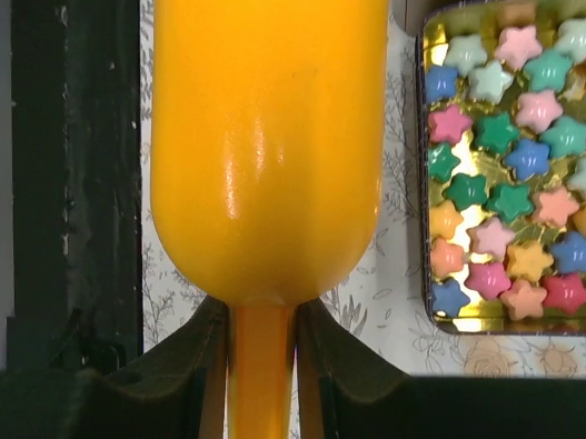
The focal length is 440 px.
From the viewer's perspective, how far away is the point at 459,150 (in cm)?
26.6

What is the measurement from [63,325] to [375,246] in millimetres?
255

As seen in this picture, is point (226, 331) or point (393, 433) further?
point (226, 331)

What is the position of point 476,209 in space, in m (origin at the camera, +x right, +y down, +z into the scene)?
(0.108, -0.006, 0.264)

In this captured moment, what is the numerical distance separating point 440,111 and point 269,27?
20.3 centimetres

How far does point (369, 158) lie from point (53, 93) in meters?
0.340

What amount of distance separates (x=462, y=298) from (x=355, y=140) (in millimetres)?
197

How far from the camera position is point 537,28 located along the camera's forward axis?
0.258 m

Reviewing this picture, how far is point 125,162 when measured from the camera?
0.332m

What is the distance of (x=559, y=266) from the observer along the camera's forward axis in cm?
25.0

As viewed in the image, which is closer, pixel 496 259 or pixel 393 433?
pixel 393 433

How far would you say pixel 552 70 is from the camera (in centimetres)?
25.4

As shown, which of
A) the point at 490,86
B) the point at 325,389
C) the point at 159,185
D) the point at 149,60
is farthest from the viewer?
the point at 149,60

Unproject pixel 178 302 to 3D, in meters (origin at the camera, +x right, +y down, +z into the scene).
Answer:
(-0.085, 0.062, 0.319)

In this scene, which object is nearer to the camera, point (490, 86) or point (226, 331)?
point (226, 331)

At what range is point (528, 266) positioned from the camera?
0.250 metres

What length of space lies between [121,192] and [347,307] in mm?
191

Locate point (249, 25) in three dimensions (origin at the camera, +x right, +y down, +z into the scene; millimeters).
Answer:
(-8, -36, 83)

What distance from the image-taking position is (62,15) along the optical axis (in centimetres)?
34.7

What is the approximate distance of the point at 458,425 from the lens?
32mm

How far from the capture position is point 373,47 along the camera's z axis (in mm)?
95

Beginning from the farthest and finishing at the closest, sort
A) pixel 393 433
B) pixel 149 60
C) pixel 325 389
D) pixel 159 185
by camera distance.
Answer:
pixel 149 60, pixel 159 185, pixel 325 389, pixel 393 433

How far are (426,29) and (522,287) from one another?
0.151 m
